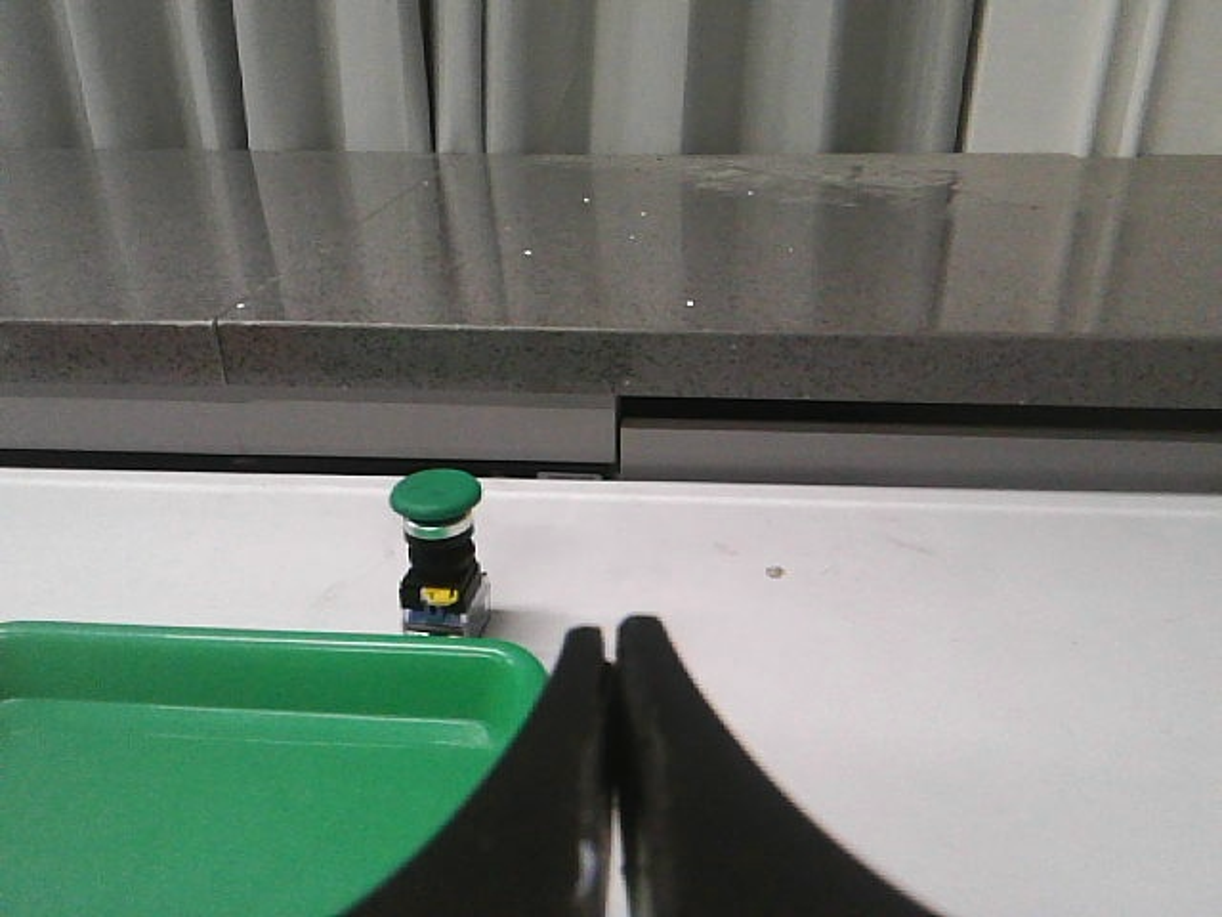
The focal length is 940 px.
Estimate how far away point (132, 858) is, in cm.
31.8
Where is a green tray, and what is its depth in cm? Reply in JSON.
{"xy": [193, 772], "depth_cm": 35.4}
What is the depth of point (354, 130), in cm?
99.7
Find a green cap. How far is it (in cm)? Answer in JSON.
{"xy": [440, 495], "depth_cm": 38.7}
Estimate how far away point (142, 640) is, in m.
0.385
